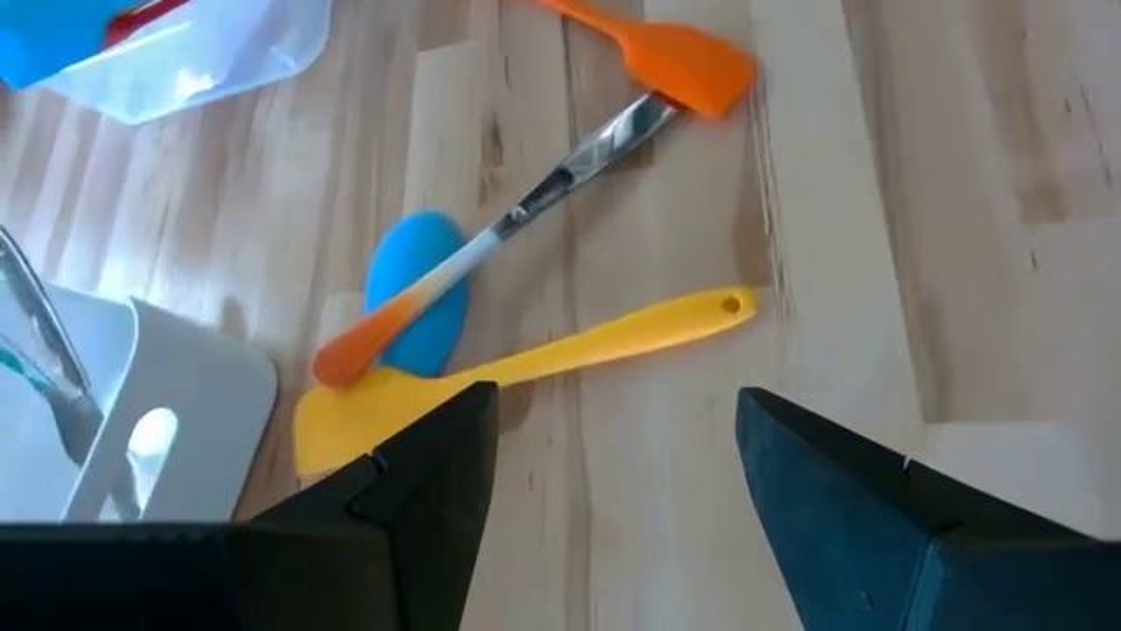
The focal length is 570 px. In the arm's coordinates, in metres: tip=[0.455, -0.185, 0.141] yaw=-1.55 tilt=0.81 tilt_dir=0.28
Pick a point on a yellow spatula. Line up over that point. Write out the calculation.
Yellow spatula: pixel (347, 419)
Going straight down, the gripper lands at: (675, 496)
Gap right in the image: about -0.136 m
Gap up in the image: about 0.034 m
Image right, in the arm's axes = (cos(yaw), sin(yaw)) = (cos(-1.55), sin(-1.55)) = (0.021, -1.000)
Image up, in the arm's axes = (-sin(yaw), cos(yaw)) = (1.000, 0.021)
Move = gap right * image right + gap up * image up = -0.136 * (0.021, -1.000) + 0.034 * (1.000, 0.021) = (0.031, 0.137) m
Target = tip + move = (0.455, -0.185) + (0.031, 0.137) = (0.486, -0.048) m
Distance to move = sqrt(0.031^2 + 0.137^2) = 0.140 m
Lined up before moving (within 0.02 m)? 0.140 >= 0.02, so no
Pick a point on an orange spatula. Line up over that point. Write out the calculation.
Orange spatula: pixel (687, 63)
Going straight down, the gripper lands at: (675, 496)
Gap right in the image: about 0.024 m
Gap up in the image: about 0.184 m
Image right, in the arm's axes = (cos(yaw), sin(yaw)) = (cos(-1.55), sin(-1.55)) = (0.021, -1.000)
Image up, in the arm's axes = (-sin(yaw), cos(yaw)) = (1.000, 0.021)
Move = gap right * image right + gap up * image up = 0.024 * (0.021, -1.000) + 0.184 * (1.000, 0.021) = (0.185, -0.020) m
Target = tip + move = (0.455, -0.185) + (0.185, -0.020) = (0.640, -0.205) m
Distance to move = sqrt(0.185^2 + (-0.020)^2) = 0.186 m
Lined up before moving (within 0.02 m)? 0.186 >= 0.02, so no
